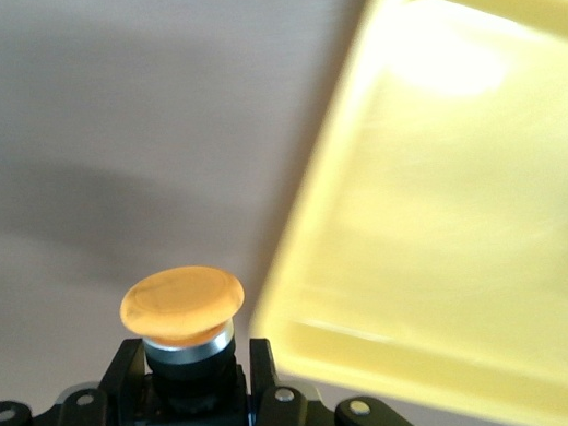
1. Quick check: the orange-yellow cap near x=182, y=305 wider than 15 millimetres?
yes
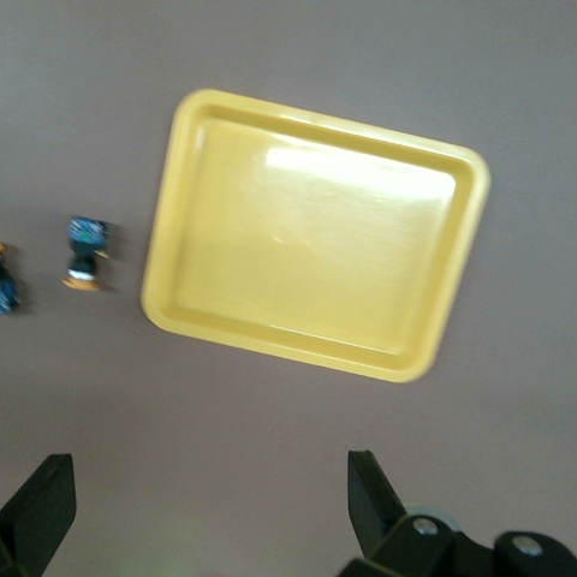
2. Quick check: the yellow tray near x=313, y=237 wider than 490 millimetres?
no
